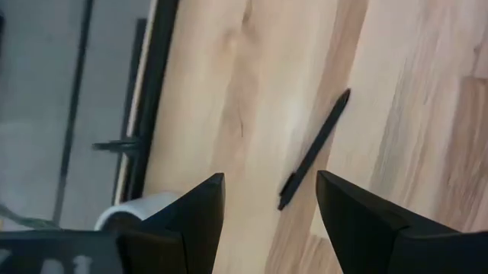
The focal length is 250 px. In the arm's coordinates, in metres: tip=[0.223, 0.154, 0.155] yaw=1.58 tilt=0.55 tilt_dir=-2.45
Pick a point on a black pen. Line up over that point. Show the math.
Black pen: at (295, 179)
Where the gripper would land: (312, 167)
Gap right in the image ≈ -0.018 m
Gap up in the image ≈ -0.013 m
Image right, in the arm's axes = (cos(yaw), sin(yaw)) = (cos(1.58), sin(1.58)) = (-0.009, 1.000)
Image up, in the arm's axes = (-sin(yaw), cos(yaw)) = (-1.000, -0.009)
Move = gap right * image right + gap up * image up = -0.018 * (-0.009, 1.000) + (-0.013) * (-1.000, -0.009) = (0.013, -0.018) m
Goal = tip + move = (0.223, 0.154) + (0.013, -0.018) = (0.236, 0.136) m
Distance to move = sqrt(0.013^2 + (-0.018)^2) = 0.022 m
Lined up before the move (within 0.02 m)? 0.022 >= 0.02, so no
